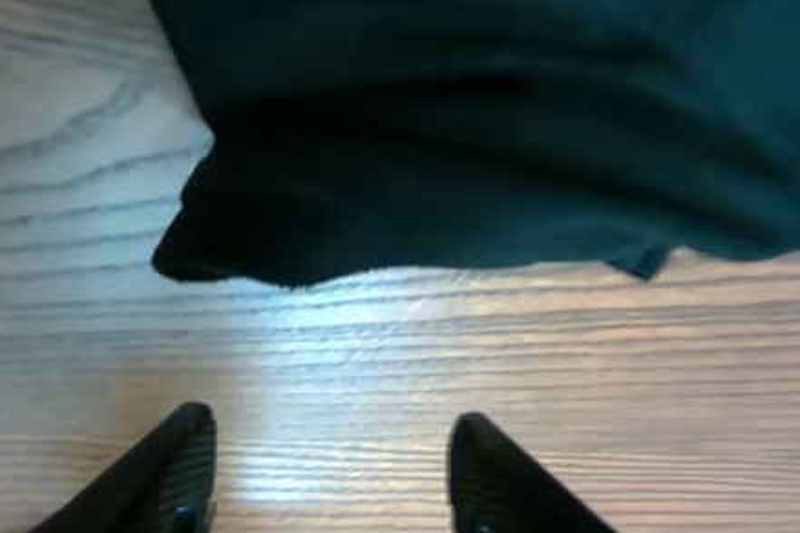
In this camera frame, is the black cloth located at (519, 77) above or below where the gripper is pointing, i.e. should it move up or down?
The gripper should go up.

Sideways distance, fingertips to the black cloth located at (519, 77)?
It's 1.6 inches to the right.

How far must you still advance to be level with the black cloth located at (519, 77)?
Roughly 2.5 inches.

